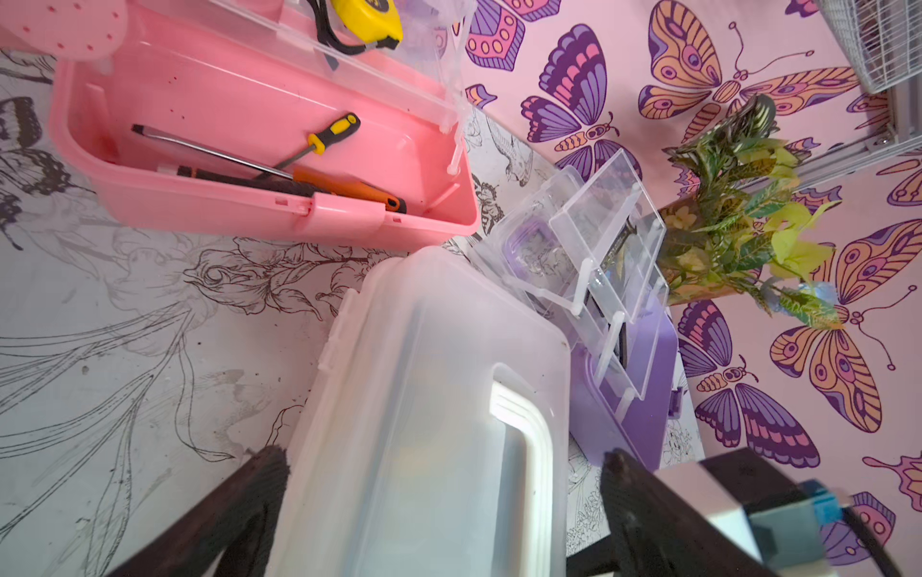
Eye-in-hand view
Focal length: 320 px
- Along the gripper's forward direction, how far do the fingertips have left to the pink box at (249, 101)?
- 24.5 cm
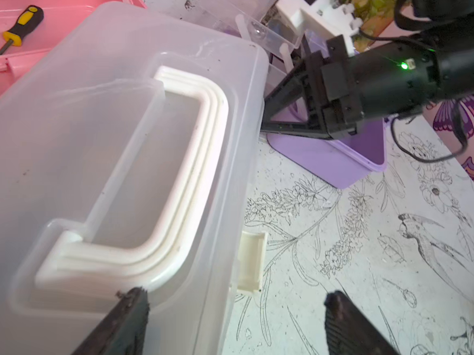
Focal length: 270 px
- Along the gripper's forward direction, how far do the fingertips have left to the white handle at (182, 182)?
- 4.0 cm
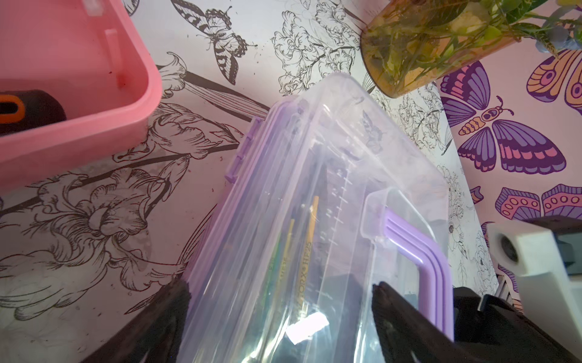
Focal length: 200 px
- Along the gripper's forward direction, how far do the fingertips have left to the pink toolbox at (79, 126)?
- 3.4 cm
